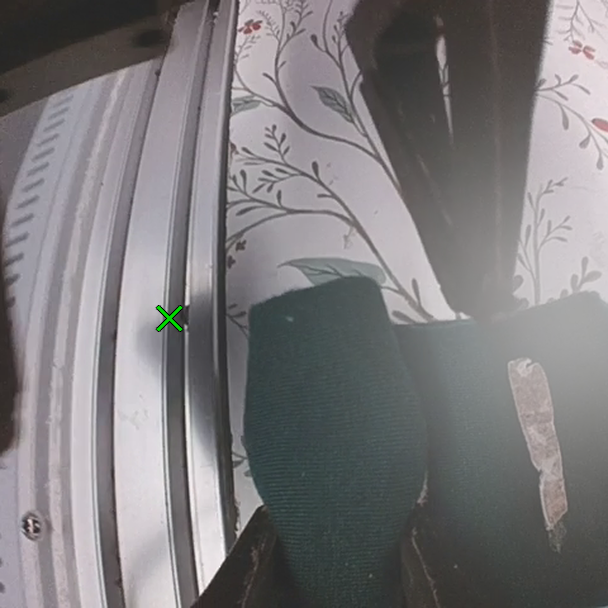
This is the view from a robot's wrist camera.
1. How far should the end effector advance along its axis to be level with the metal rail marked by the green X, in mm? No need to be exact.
61 millimetres
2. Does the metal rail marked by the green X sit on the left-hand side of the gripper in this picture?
yes
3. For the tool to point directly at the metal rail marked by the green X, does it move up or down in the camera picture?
up
